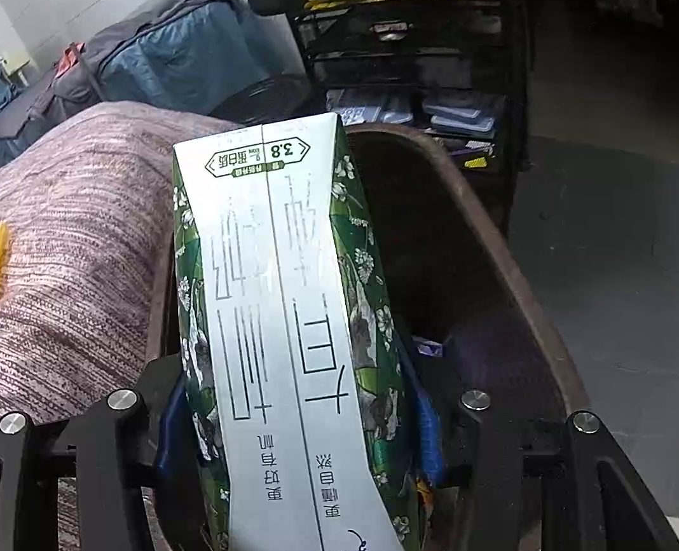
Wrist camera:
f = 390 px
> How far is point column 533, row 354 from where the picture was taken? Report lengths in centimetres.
16.6 centimetres
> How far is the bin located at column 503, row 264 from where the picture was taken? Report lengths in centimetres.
18.9 centimetres
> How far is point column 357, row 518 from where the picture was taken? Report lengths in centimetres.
6.9 centimetres
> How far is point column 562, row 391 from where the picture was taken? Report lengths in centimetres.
14.3 centimetres
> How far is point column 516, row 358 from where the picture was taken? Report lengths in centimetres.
19.2 centimetres
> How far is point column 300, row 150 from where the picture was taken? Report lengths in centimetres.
8.8 centimetres
